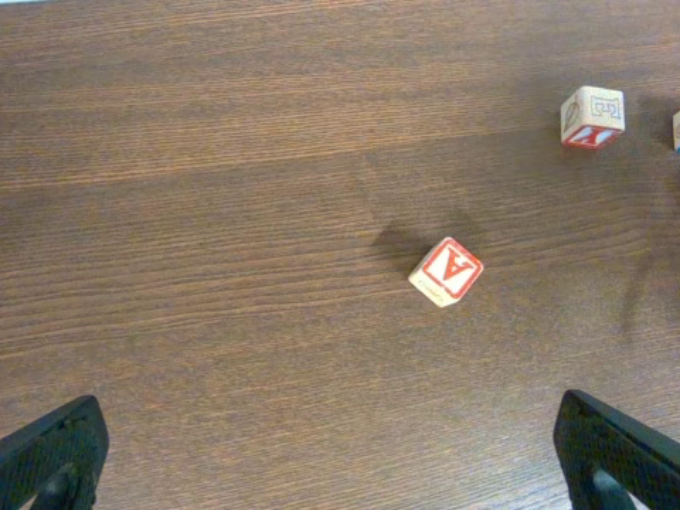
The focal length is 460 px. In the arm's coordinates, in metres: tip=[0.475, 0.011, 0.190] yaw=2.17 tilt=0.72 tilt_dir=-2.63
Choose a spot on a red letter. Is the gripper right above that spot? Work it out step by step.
Red letter: at (449, 272)
Spot straight below the gripper: (308, 393)
Gap right in the image ~ 0.083 m
Gap up in the image ~ 0.072 m
Image right, in the arm's axes = (cos(yaw), sin(yaw)) = (cos(2.17), sin(2.17)) = (-0.564, 0.826)
Image up, in the arm's axes = (-sin(yaw), cos(yaw)) = (-0.826, -0.564)
Move = gap right * image right + gap up * image up = 0.083 * (-0.564, 0.826) + 0.072 * (-0.826, -0.564) = (-0.106, 0.028) m
Goal = tip + move = (0.475, 0.011) + (-0.106, 0.028) = (0.369, 0.039) m
Length of the move = sqrt((-0.106)**2 + 0.028**2) = 0.110 m
Lined up (within 0.02 m)? 0.110 >= 0.02, so no
